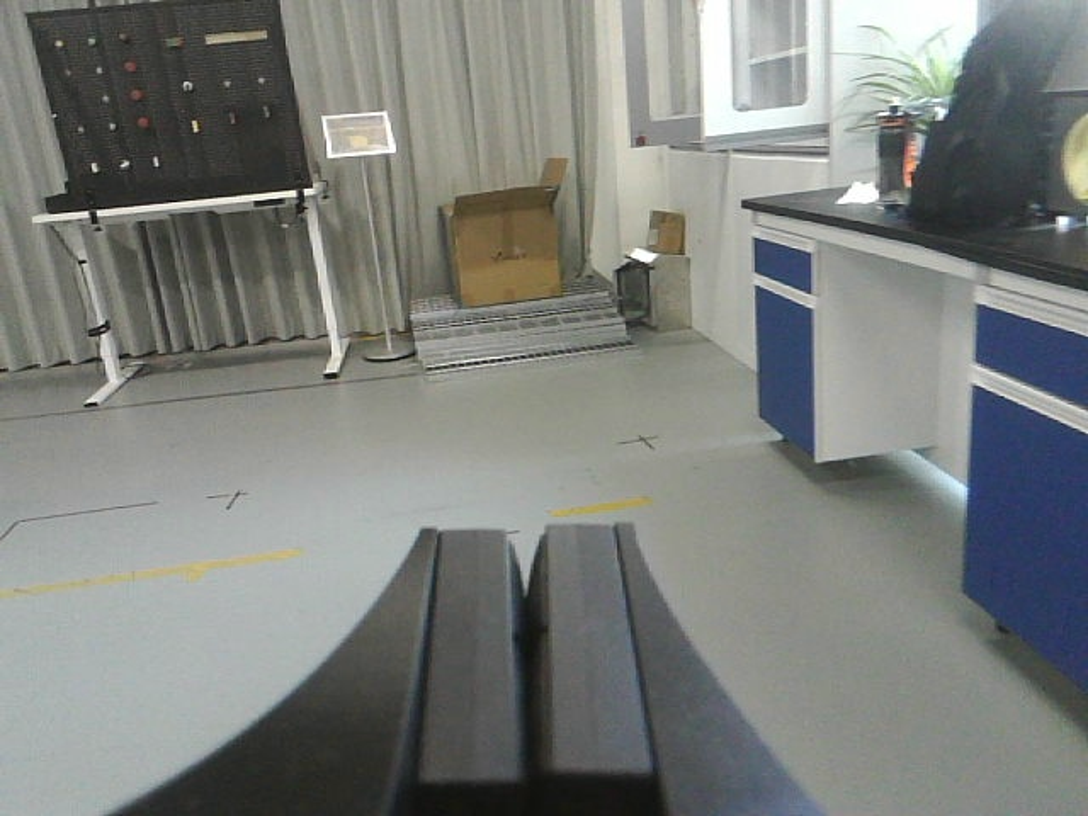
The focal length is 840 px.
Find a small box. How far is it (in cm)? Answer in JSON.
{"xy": [504, 230], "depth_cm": 389.7}
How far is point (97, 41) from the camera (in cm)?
340.6
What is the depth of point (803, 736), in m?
1.412
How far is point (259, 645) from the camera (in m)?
1.816
